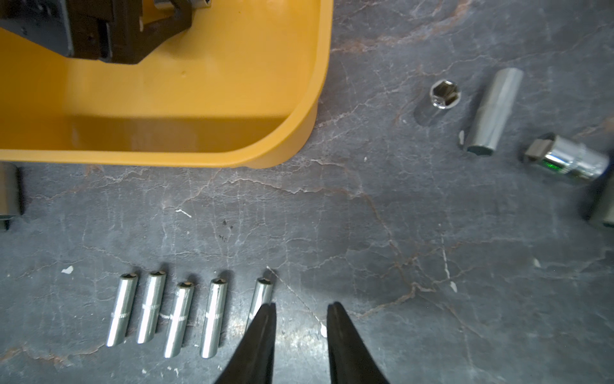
I need to line up with the silver socket at (x=120, y=315). How far sideways? Roughly is fine.
Left: 5 in.
how much do i slide the jaws over and up or down so they're lined up on the yellow tray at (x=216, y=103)
Roughly is fine.
Left: 3 in / up: 3 in.
how far do the fingers have to go forward to get to the yellow tray
Roughly is fine.
5 in.
